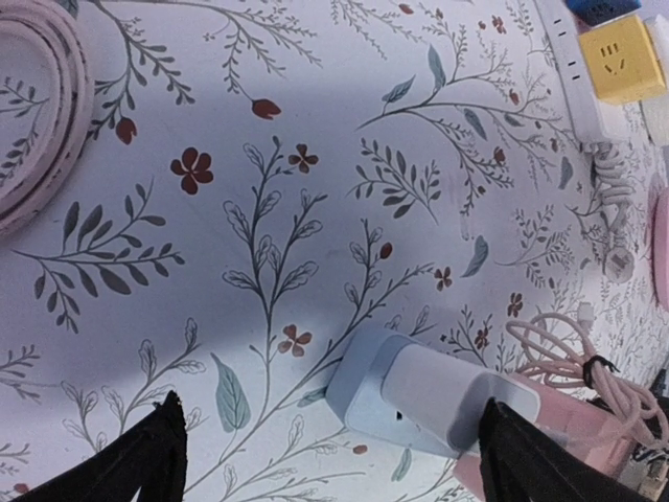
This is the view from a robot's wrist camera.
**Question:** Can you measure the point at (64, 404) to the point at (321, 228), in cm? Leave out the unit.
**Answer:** 13.0

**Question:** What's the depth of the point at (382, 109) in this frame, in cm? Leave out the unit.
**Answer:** 16.2

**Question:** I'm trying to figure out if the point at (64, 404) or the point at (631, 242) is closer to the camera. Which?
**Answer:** point at (64, 404)

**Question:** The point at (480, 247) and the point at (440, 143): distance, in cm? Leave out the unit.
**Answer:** 6.2

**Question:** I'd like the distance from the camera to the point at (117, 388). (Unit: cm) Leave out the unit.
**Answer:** 11.2

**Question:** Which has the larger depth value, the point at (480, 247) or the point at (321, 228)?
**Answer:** point at (480, 247)

